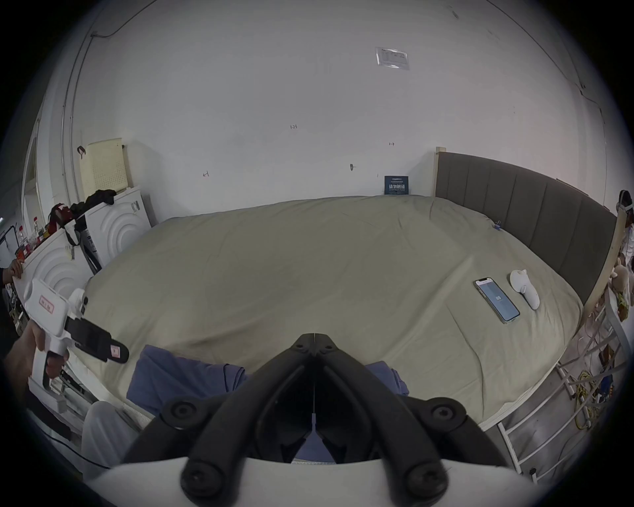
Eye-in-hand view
Seen from the camera, the spot at (336, 391) lies at a depth of 63 mm.
Of the spot at (443, 308) and the spot at (368, 361), the lower depth value goes to the spot at (368, 361).
The spot at (362, 179) is at a depth of 1117 mm.
